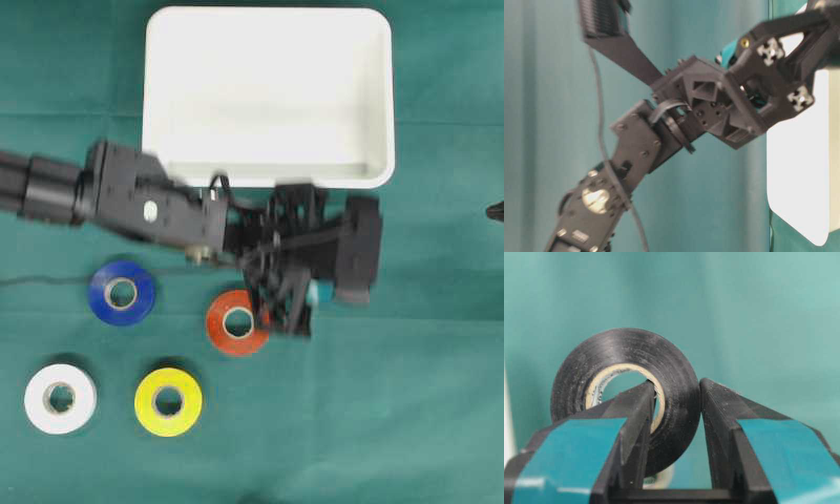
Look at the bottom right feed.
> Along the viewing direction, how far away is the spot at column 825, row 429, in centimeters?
23.7 centimeters
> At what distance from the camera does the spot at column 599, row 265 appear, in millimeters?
254 millimeters
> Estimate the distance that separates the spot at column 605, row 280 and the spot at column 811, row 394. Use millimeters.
173 millimeters
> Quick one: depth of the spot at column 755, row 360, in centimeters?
24.4 centimeters
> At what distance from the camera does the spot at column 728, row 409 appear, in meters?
0.117 meters
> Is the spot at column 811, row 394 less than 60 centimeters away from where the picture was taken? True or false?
true
